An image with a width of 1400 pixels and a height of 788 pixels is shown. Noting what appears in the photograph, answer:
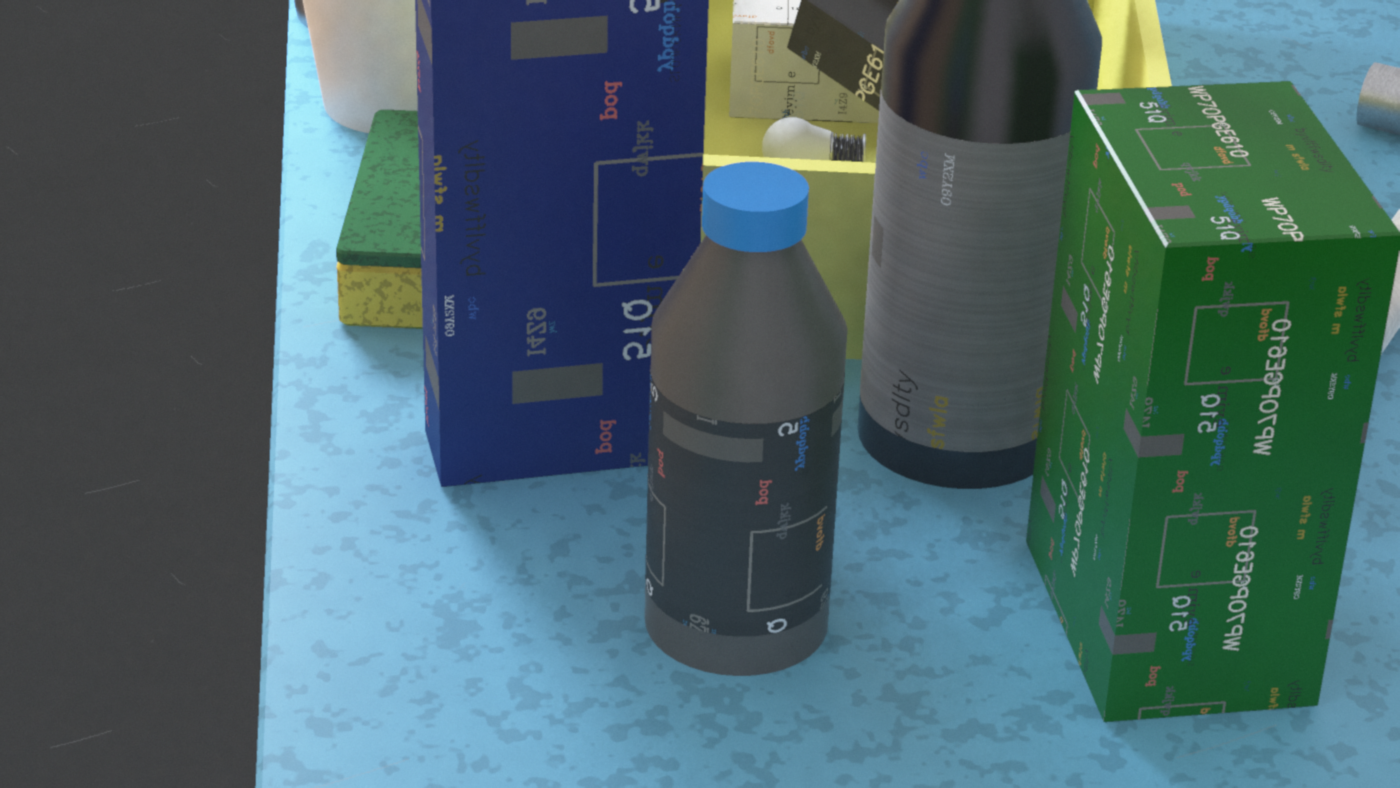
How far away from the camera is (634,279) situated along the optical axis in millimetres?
951

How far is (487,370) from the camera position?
95.7cm

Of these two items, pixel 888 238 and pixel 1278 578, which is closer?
pixel 1278 578

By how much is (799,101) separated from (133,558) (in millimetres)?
1092

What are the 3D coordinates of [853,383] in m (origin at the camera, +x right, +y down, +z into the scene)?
(0.054, -0.004, 1.041)

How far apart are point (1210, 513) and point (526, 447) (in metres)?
0.242

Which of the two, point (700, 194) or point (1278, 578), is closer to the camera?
point (1278, 578)

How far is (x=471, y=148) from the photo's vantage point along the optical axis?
913mm

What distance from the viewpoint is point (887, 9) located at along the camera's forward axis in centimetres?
113.8

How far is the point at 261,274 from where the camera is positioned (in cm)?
251.6

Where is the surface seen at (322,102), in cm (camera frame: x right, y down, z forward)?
(-15.5, -12.0, 121.2)

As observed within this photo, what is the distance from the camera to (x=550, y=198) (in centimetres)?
92.9

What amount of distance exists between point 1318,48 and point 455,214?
508mm

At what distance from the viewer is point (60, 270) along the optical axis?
2.512 metres

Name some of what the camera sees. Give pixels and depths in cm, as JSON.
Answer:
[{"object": "bulb", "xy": [810, 143], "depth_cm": 115.0}, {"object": "bottle", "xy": [744, 435], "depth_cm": 85.0}]

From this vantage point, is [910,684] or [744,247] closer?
[744,247]

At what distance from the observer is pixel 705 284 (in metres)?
0.843

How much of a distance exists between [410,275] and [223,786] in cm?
97.3
